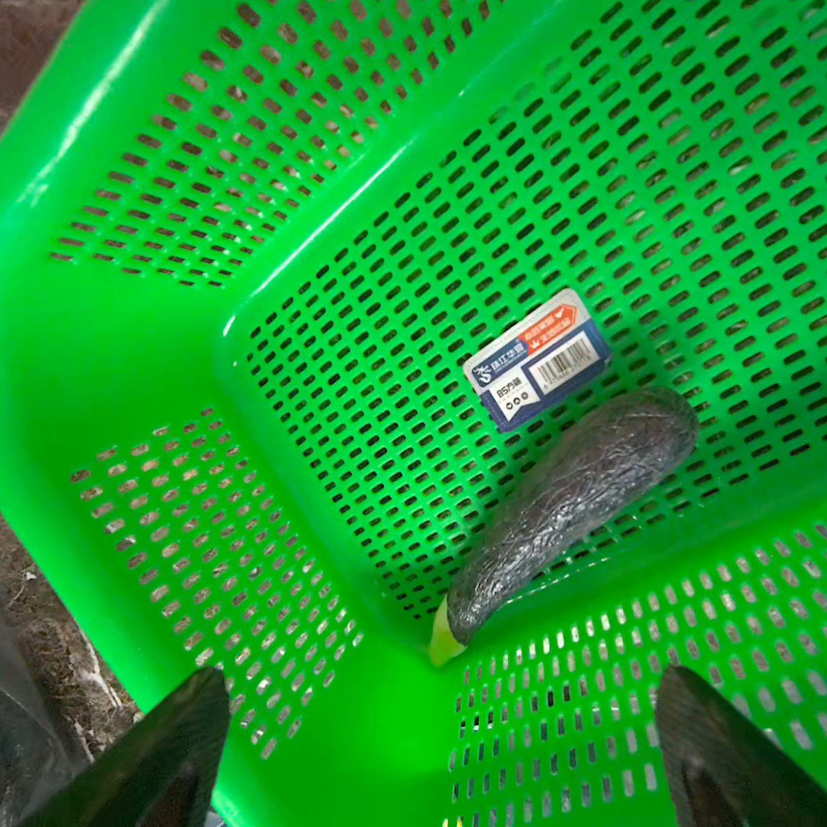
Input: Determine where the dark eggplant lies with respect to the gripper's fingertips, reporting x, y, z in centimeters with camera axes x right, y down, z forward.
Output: (5.0, -2.4, 8.0)
